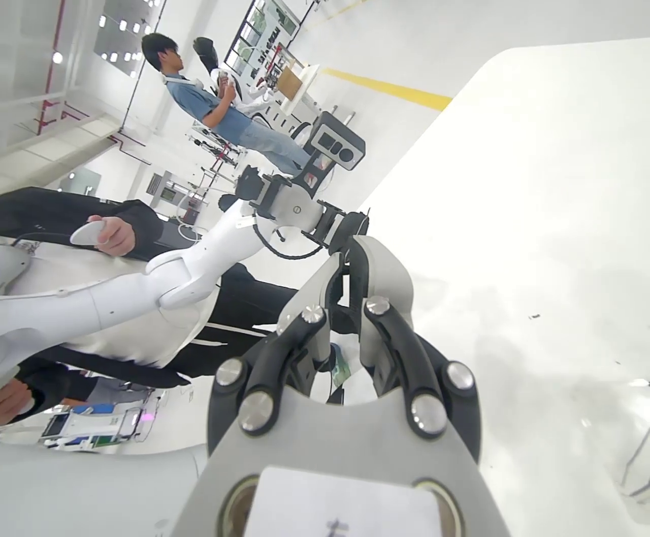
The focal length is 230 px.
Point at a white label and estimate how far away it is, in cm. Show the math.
Position in the image: (294, 502)
Edges: (253, 501), (435, 501)
Span in pixels = 435 - 253 = 182 px
True span ≈ 3.5 cm
Distance from the camera = focal length · true span / span in pixels = 230 · 3.5 / 182 = 4.4 cm
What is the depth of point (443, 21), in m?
1.986
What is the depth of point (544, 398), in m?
0.259
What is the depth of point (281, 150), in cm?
227.9
